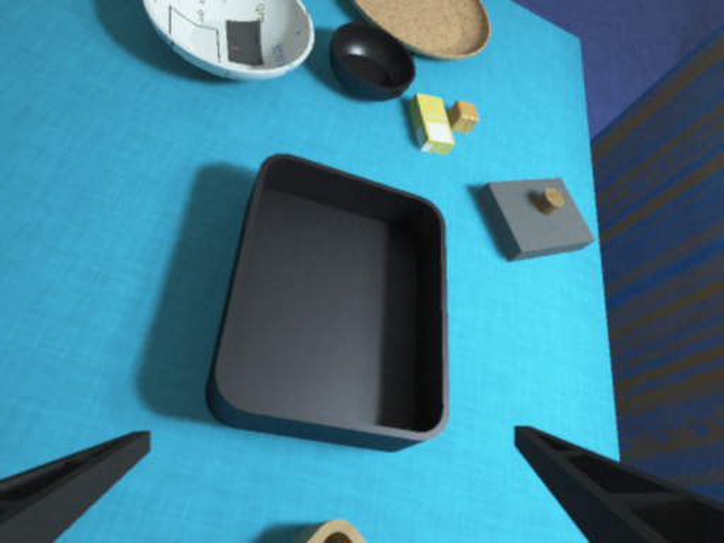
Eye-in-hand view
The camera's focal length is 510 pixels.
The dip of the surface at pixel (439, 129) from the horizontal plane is 0 degrees.
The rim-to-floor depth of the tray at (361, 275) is 2.0 inches.
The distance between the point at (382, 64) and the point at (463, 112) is 4.7 inches.
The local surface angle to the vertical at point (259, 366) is 90 degrees.
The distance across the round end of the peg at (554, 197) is 1.0 inches.
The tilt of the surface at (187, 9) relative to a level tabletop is 33 degrees.
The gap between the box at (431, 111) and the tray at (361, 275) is 4.7 inches.
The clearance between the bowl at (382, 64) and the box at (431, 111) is 0.5 inches.
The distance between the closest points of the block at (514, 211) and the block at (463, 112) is 3.5 inches.
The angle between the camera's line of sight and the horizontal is 54 degrees.
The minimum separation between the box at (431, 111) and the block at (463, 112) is 0.6 inches.
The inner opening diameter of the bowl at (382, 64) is 3.9 inches.
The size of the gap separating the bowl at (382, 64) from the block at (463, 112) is 2.5 inches.
